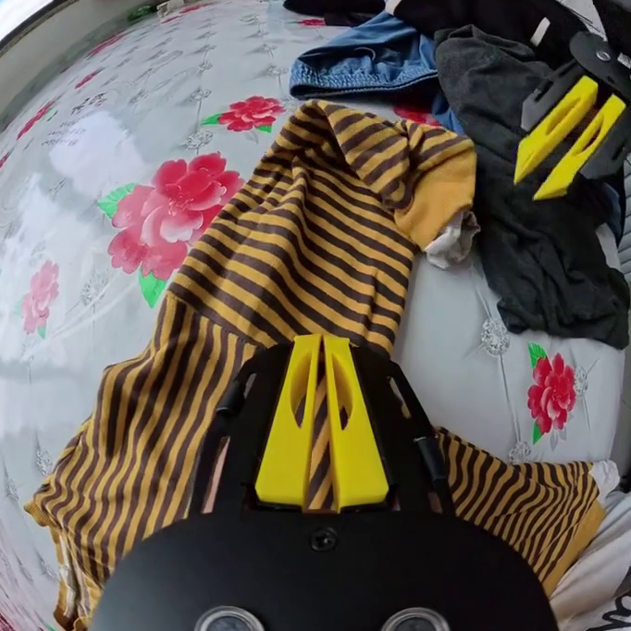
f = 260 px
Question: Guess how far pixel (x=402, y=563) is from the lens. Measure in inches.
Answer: Estimated at 1.4 in.

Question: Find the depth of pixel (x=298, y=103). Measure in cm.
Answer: 26.2 cm or so.

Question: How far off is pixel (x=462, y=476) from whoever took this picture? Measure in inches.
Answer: Depth: 5.8 in.

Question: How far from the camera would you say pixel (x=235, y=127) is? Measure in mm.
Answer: 248 mm, roughly.

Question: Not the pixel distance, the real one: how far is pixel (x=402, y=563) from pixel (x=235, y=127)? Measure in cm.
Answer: Somewhere around 35.8 cm.

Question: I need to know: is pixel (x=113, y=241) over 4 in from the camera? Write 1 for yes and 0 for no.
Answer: 1

